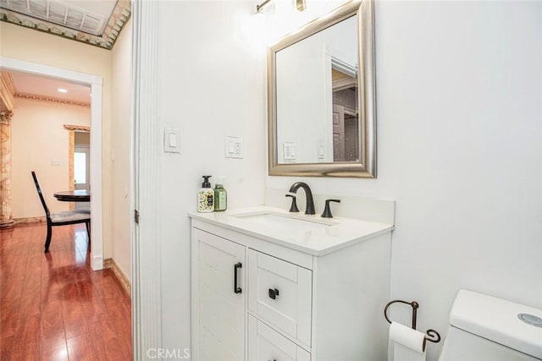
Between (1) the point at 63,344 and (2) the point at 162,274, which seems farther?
(1) the point at 63,344

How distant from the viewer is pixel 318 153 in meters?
1.40

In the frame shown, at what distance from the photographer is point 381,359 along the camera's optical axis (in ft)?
3.44

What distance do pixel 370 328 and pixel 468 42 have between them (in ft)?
3.65

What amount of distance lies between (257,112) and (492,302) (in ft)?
4.63

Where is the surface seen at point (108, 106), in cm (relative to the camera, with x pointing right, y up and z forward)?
(-180, 82, 280)

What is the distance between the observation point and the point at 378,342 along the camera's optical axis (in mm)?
1021

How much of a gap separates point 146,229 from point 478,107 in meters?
1.43

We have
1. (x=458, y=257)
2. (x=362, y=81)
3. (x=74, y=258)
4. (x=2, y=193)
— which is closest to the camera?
(x=458, y=257)

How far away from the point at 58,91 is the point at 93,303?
14.4 ft

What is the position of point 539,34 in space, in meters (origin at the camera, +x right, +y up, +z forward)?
(0.83, 0.45, 0.78)

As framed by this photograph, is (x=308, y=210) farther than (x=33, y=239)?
No

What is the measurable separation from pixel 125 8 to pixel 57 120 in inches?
172

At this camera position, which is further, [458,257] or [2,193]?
[2,193]

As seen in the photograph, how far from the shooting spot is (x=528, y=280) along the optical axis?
2.63ft

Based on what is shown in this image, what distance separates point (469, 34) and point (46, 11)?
3.19 meters

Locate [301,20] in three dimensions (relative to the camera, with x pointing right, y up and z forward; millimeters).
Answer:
(175, 929, 1470)

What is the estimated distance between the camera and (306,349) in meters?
0.74

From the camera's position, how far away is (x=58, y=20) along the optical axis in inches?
94.0

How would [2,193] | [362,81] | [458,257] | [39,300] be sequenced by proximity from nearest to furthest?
[458,257] → [362,81] → [39,300] → [2,193]

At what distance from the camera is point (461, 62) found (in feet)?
3.03

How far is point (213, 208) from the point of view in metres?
1.36

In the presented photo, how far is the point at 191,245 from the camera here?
1.30 m
